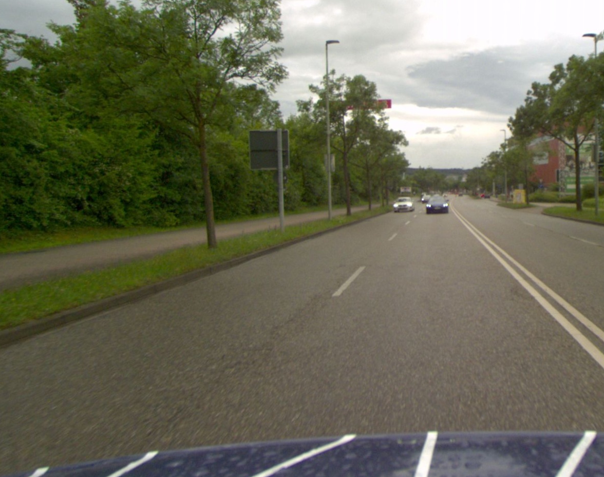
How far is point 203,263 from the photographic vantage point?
12.0 m

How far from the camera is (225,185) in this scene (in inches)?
1178

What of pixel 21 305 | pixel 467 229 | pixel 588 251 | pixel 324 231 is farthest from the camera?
pixel 324 231

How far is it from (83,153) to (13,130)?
17.5 ft

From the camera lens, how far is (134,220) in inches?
968

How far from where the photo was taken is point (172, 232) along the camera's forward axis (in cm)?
2274

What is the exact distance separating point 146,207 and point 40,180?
4.88 metres

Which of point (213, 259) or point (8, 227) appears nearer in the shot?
point (213, 259)

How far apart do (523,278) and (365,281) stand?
10.1ft

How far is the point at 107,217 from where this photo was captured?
22888 mm

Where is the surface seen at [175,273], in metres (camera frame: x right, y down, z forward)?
(-2.32, 0.68, 10.74)

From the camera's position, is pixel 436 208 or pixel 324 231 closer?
pixel 324 231

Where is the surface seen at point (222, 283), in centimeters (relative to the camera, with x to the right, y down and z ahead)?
(-143, 88, 1065)

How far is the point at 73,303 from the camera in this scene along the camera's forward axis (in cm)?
835

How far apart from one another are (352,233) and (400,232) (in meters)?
2.33

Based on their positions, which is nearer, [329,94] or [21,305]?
[21,305]

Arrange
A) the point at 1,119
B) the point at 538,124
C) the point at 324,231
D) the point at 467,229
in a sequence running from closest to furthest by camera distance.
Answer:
1. the point at 1,119
2. the point at 467,229
3. the point at 324,231
4. the point at 538,124

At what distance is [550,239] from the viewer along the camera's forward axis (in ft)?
49.9

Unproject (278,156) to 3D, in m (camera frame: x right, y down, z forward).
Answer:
(-0.64, -3.13, 18.54)

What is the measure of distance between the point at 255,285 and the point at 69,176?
46.5ft

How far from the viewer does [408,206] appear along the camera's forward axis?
146 ft

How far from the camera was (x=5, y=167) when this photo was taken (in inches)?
707

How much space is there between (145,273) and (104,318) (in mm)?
2447
